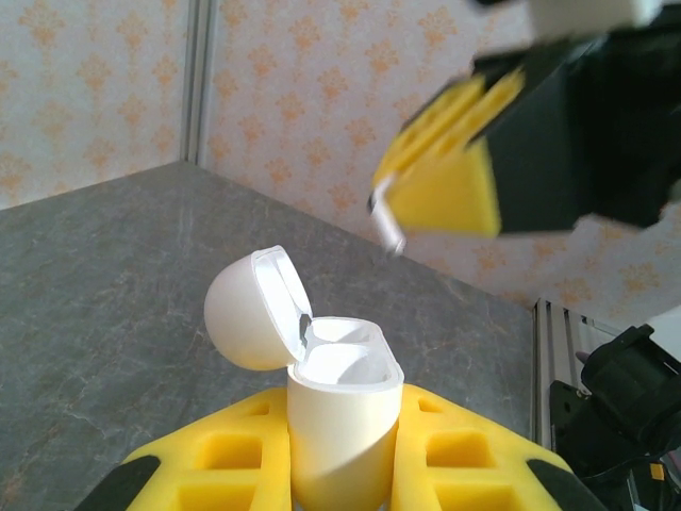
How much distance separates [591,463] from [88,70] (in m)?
0.803

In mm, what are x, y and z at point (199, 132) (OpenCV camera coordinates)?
(-273, -249, 838)

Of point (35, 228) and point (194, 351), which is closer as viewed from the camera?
point (194, 351)

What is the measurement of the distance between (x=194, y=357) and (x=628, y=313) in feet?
2.149

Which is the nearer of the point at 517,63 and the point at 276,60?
the point at 517,63

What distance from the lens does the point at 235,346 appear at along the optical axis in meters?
0.070

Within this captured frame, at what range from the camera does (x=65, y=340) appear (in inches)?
15.74

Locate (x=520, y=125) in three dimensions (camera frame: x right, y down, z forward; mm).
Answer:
(60, -42, 134)

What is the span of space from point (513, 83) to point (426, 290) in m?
0.516

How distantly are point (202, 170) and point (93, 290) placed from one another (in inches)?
15.72

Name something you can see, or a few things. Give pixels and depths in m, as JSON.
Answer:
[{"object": "open charging case", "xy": [338, 410], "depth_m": 0.067}]

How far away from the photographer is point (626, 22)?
143mm

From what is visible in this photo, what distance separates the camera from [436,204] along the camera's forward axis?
0.147 metres

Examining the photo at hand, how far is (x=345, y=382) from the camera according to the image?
7.7 centimetres

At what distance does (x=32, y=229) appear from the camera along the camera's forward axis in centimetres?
52.9

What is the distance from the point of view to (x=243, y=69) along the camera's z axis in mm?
765

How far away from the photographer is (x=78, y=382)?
1.197 ft

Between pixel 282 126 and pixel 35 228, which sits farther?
pixel 282 126
